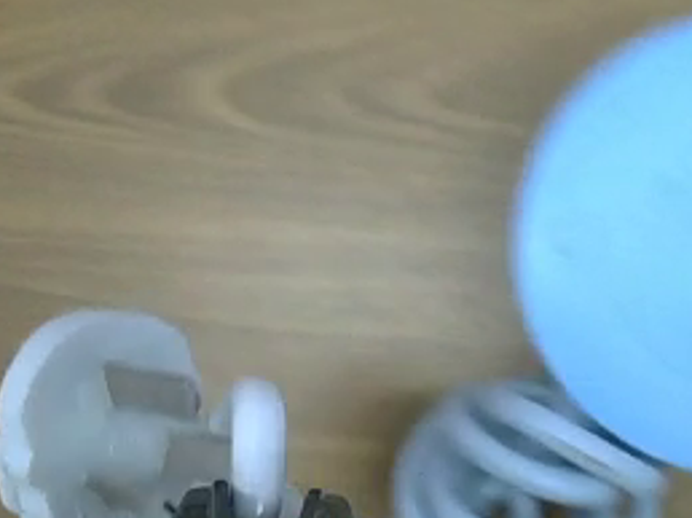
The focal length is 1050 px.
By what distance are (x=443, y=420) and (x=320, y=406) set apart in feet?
0.170

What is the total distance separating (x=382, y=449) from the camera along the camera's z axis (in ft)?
0.918

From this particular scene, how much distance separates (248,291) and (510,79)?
89mm

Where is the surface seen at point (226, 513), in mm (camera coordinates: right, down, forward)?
(-15, 32, 129)

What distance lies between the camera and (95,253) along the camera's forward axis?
300 mm

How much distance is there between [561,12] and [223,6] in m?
0.091

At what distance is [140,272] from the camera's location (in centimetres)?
29.7

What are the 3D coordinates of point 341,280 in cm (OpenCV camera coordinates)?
(-0.1, 0.6, 28.6)

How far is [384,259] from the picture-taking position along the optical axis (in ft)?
0.933

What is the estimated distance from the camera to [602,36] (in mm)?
279

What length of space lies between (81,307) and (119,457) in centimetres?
16.7

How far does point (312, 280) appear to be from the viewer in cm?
28.8

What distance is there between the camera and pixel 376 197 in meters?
0.286

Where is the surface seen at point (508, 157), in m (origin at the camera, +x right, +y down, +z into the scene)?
(0.042, -0.026, 0.281)

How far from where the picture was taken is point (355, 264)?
286 mm

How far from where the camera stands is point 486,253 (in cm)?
27.9

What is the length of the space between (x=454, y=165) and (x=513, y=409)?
0.266 ft

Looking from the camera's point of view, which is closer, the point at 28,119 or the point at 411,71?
the point at 411,71

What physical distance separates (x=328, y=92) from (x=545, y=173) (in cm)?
7.6
